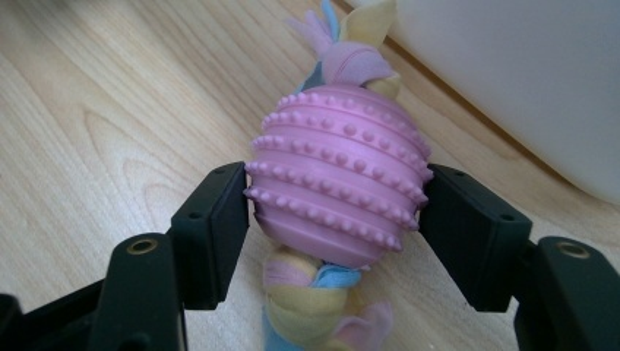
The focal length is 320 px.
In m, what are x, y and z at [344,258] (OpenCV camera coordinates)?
(0.008, 0.018, 0.071)

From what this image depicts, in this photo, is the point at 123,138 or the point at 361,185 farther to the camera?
the point at 123,138

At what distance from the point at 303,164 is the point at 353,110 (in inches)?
0.68

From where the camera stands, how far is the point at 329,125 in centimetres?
7.1

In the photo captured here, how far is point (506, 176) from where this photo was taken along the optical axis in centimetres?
13.2

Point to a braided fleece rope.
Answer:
[310,288]

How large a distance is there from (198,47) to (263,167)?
10.0 centimetres

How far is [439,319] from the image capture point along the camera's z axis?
4.70 inches

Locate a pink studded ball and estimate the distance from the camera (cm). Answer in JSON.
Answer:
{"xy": [337, 180], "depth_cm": 6.9}

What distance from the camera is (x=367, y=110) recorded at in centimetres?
7.4

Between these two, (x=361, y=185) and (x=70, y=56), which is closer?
(x=361, y=185)

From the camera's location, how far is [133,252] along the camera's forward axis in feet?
0.215

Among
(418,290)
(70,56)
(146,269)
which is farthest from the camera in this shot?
(70,56)

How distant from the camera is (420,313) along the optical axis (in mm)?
120

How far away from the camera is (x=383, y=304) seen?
12.1 cm

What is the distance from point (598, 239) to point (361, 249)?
0.387ft

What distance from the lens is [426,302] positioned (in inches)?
4.76

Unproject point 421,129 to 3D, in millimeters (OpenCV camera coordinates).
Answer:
(49, -20, 137)
